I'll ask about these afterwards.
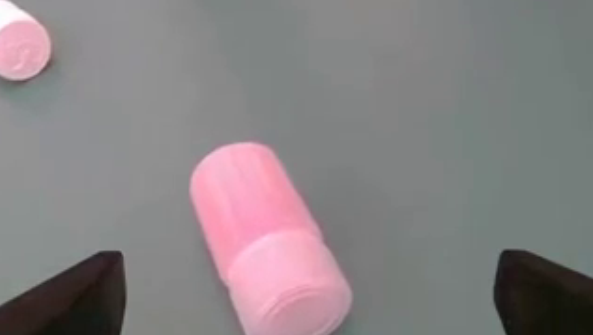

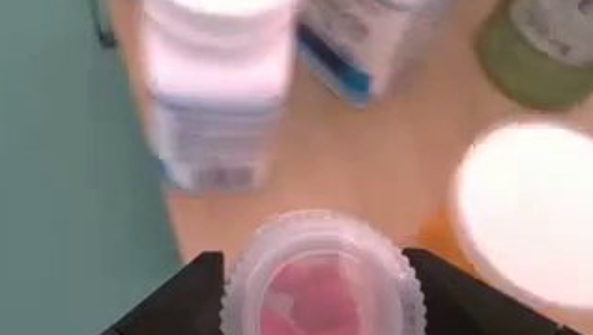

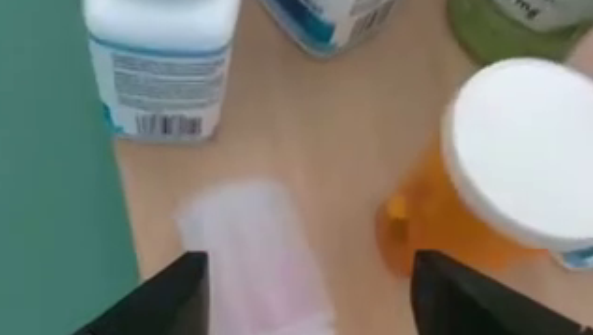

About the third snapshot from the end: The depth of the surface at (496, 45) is 265 mm.
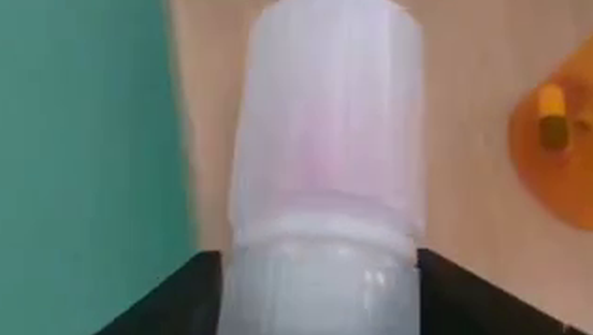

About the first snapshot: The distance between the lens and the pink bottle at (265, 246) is 170 mm.
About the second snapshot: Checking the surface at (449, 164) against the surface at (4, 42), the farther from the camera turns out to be the surface at (4, 42).
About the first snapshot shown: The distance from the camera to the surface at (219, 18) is 318 mm.
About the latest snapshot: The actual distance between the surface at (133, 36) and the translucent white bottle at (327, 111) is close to 218 mm.
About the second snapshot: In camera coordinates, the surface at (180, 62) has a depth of 143 mm.
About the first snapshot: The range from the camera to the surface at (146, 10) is 338 mm.
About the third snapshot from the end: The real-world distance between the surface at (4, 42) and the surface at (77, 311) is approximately 186 mm.
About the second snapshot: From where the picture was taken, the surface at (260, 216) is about 197 mm away.
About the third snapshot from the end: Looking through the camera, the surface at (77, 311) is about 314 mm away.
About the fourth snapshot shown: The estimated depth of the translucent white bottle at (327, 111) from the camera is 100 mm.
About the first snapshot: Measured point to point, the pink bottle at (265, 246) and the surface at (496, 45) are 152 mm apart.
